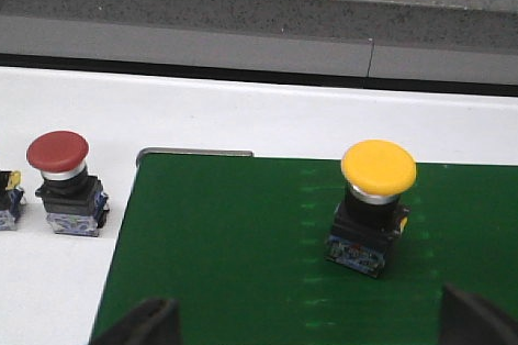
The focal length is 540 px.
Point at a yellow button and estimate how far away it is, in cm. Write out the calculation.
Pixel: (378, 166)
Endpoints: (341, 167), (415, 167)
Apparent size = 415 − 341 = 74 px
Real size ≈ 3.8 cm
Distance from the camera = focal length × real size / apparent size = 540 × 3.8 / 74 = 27.7 cm
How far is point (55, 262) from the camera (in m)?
0.39
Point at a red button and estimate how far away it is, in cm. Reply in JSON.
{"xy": [56, 152], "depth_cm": 35.6}
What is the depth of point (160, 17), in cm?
50.4
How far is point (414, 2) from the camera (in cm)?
48.6
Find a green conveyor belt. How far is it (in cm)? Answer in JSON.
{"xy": [222, 235], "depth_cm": 33.0}
